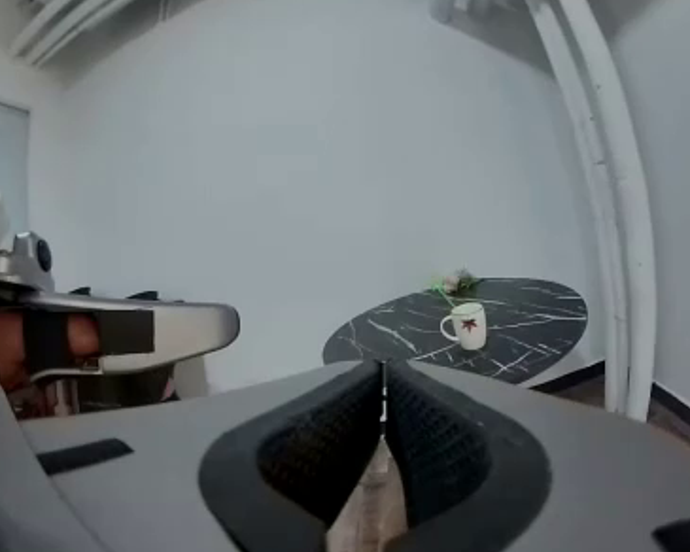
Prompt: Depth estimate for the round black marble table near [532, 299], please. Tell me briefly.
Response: About 0.830 m from the camera.

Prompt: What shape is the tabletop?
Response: The tabletop is rounded.

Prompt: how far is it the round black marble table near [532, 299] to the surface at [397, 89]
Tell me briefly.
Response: 1.134 m or so.

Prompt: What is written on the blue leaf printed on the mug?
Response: The leaf on the mug is red, not blue, and no writing is visible on it.

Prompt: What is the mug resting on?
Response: The mug is on the black marble-patterned table.

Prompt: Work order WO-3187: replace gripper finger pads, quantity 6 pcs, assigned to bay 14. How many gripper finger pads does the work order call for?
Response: 6 pcs

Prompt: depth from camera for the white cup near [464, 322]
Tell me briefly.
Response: It's about 0.646 m away.

